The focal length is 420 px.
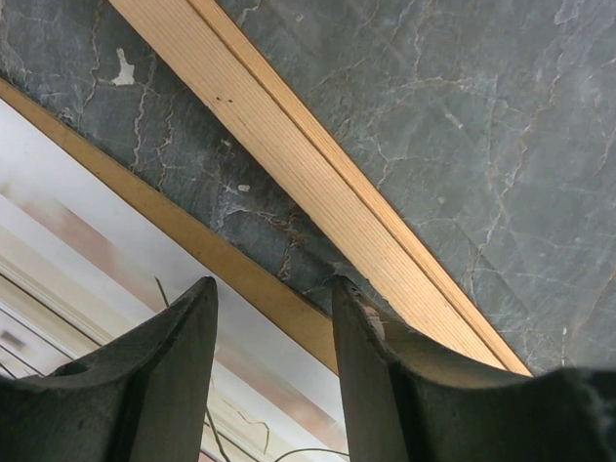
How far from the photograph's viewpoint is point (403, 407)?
65mm

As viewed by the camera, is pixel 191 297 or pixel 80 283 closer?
pixel 191 297

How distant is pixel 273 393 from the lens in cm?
16.9

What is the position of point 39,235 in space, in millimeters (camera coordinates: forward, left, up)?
(141, 95, -2)

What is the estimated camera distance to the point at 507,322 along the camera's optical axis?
16.2 cm

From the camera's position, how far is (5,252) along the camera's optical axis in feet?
0.470

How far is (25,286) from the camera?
148 millimetres

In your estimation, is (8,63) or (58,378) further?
(8,63)

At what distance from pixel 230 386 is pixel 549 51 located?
15.9 cm

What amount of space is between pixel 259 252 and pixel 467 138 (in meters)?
0.078

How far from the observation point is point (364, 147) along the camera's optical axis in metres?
0.137

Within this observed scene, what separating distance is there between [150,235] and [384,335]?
0.090 m

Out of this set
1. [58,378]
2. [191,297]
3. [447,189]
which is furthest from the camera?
[447,189]

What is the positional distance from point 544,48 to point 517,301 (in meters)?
0.085

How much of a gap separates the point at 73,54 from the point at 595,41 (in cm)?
15.6

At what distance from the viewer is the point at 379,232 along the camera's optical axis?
0.128 meters

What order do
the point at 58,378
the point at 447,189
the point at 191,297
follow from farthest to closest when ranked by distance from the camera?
the point at 447,189 → the point at 191,297 → the point at 58,378

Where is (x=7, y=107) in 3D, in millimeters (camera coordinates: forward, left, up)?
(125, 95, 39)

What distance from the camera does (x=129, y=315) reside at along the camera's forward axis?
154 millimetres

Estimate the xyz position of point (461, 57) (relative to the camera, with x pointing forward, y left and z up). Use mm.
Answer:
(129, -45, 52)

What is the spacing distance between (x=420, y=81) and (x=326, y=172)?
0.042m

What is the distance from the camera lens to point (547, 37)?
0.128m

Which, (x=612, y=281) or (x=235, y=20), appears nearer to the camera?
(x=235, y=20)
